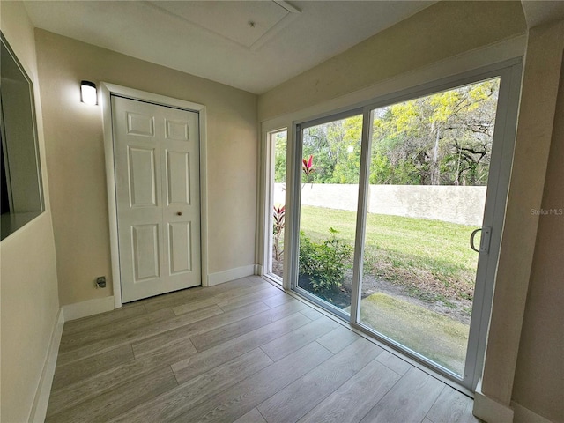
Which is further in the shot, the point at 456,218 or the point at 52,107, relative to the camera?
the point at 52,107

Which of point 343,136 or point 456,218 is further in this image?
point 343,136

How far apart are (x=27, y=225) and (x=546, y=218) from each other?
2736mm

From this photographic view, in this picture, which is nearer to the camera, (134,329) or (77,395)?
(77,395)

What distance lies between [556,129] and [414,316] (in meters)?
1.46

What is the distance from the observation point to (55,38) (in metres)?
1.91

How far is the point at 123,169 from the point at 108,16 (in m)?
1.23

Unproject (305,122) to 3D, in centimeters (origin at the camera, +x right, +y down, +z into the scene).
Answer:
(26, -98, 255)

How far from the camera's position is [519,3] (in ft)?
4.02

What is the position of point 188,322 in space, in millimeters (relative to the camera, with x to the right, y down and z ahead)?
(-877, 1042, 2148)

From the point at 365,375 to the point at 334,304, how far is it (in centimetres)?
85

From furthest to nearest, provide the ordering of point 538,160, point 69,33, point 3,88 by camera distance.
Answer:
point 69,33 → point 3,88 → point 538,160

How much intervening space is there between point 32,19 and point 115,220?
64.7 inches

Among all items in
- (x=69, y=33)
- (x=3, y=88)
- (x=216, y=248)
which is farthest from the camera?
(x=216, y=248)

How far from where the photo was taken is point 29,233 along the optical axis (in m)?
1.32

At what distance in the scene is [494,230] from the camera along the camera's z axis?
1.35 m

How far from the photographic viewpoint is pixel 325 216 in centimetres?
247

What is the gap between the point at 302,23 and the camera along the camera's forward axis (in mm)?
1729

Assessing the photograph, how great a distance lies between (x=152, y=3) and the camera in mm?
1566

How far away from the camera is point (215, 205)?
2.91 metres

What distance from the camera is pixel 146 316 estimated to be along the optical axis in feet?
7.31

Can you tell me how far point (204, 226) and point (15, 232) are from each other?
177cm

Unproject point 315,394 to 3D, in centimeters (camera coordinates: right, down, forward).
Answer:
(21, 115, 144)
